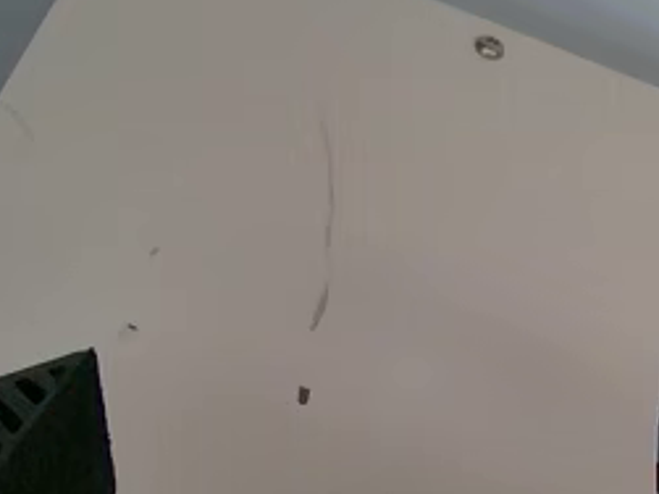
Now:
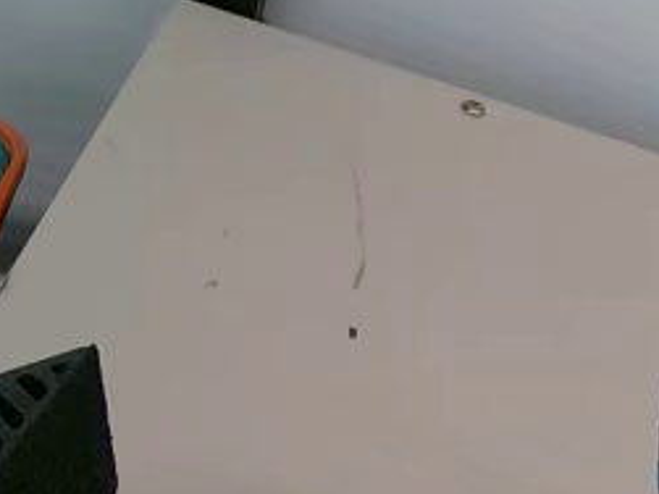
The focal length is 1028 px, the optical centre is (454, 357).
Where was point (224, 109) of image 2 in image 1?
[171, 52]
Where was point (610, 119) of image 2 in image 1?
[656, 48]
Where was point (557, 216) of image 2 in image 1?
[577, 202]
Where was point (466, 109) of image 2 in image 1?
[479, 47]
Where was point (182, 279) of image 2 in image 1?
[94, 315]
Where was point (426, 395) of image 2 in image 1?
[389, 475]
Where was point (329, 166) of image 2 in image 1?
[298, 136]
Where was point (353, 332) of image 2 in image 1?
[305, 386]
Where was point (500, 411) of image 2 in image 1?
[478, 493]
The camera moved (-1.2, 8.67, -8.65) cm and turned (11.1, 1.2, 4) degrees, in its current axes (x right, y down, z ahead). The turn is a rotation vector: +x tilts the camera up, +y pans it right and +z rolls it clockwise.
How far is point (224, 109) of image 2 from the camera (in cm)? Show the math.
In image 1: (171, 52)
Lens distortion: small
Without the rotation = (171, 52) rotated by (-11.1, -1.2, -4) degrees = (145, 278)
Shift in y = 278 - 109 = 169 px
Pixels from centre = 278 - 357 = -79 px
Depth = (focal length * move down - pixels from centre * move ahead) / shift = (1028 * 8.67 - (-79) * (-8.65)) / 169 = (8912.76 - 683.35) / 169 = 8229.41 / 169 = 48.7 cm
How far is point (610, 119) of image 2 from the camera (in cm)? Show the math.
In image 1: (656, 48)
Lens distortion: small
Without the rotation = (656, 48) rotated by (-11.1, -1.2, -4) degrees = (612, 244)
Shift in y = 244 - 119 = 125 px
Pixels from centre = 244 - 357 = -113 px
Depth = (focal length * move down - pixels from centre * move ahead) / shift = (1028 * 8.67 - (-113) * (-8.65)) / 125 = (8912.76 - 977.45) / 125 = 7935.31 / 125 = 63.5 cm
